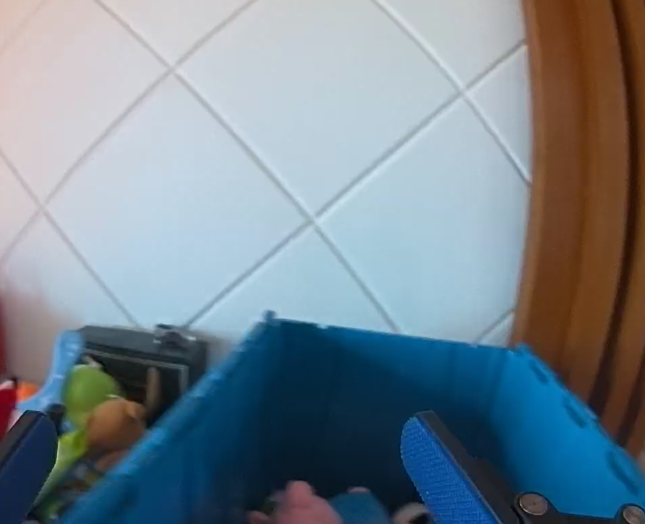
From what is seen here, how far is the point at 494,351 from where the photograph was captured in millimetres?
575

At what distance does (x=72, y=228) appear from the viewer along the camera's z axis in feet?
2.528

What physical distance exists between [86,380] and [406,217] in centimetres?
65.6

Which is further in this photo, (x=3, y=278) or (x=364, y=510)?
(x=3, y=278)

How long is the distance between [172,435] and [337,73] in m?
0.710

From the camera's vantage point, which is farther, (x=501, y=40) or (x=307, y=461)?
(x=501, y=40)

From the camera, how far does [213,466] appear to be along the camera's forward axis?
0.328 meters

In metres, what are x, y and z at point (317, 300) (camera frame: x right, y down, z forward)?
(-0.010, 0.075, 0.814)

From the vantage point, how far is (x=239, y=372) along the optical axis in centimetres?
40.3

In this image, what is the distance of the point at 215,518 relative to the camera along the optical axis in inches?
13.09

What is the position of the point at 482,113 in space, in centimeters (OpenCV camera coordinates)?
(33.8, -29.9, 77.8)

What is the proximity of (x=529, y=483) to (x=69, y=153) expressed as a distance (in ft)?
3.207

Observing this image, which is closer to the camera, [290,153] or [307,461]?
[307,461]

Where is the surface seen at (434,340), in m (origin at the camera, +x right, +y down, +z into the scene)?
(0.164, 0.109, 0.582)

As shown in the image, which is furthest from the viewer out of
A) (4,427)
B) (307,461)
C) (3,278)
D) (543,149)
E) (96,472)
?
(3,278)

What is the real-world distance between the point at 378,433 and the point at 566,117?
662mm

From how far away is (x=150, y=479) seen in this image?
215mm

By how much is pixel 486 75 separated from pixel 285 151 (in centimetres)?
45.5

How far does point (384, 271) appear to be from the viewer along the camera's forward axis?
2.666ft

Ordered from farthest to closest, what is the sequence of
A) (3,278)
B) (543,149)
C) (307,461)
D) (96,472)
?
(3,278) → (543,149) → (307,461) → (96,472)

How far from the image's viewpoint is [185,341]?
29.40 inches

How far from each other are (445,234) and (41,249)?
0.854 m

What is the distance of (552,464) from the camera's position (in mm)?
362
